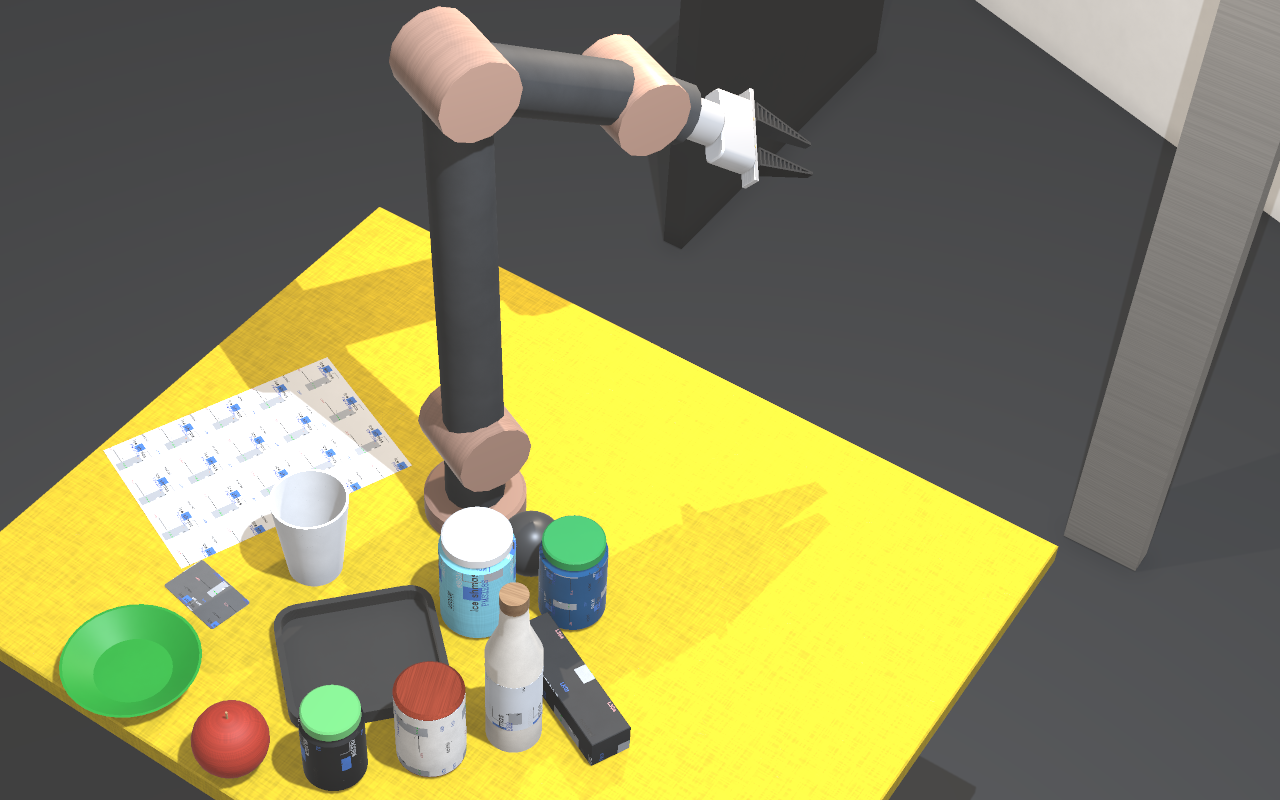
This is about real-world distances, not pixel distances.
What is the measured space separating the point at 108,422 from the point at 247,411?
1268 millimetres

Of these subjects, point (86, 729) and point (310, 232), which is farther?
point (310, 232)

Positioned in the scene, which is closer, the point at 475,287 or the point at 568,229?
the point at 475,287

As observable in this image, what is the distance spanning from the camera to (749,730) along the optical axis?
2.30 meters

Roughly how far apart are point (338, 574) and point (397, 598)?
0.08 meters

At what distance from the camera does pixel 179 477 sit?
8.245ft

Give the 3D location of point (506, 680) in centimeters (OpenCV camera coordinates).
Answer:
(-13.5, 28.4, 217.9)

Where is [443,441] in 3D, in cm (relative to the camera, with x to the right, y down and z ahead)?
(-21.7, 4.6, 237.9)

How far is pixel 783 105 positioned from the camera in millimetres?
4269

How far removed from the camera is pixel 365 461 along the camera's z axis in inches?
100.13

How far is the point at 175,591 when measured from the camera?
7.864 feet

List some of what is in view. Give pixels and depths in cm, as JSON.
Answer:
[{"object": "jar", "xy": [474, 569], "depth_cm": 228.6}]

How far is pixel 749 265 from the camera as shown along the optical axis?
4125 millimetres

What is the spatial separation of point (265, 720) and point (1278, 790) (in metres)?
1.80

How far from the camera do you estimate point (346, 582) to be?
2.42 m

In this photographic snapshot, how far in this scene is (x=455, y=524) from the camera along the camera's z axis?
7.568ft

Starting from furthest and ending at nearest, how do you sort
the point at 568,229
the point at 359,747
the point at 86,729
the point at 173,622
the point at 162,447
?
the point at 568,229
the point at 86,729
the point at 162,447
the point at 173,622
the point at 359,747

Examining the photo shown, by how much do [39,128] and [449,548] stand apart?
93.06 inches
